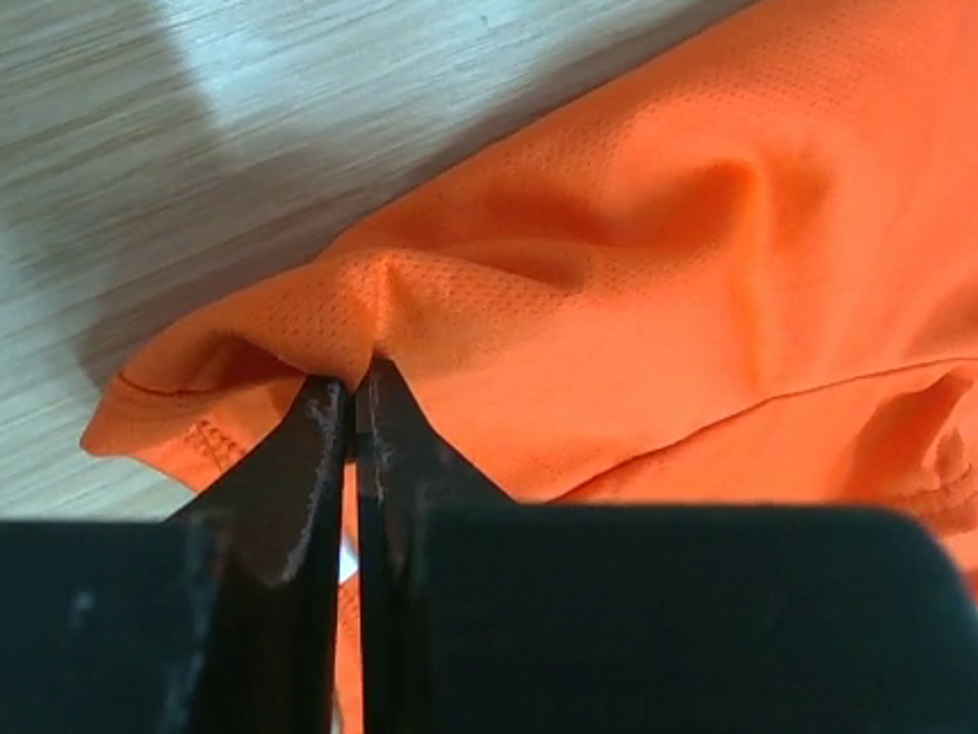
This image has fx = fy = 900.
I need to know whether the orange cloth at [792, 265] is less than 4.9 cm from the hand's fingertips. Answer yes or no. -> no
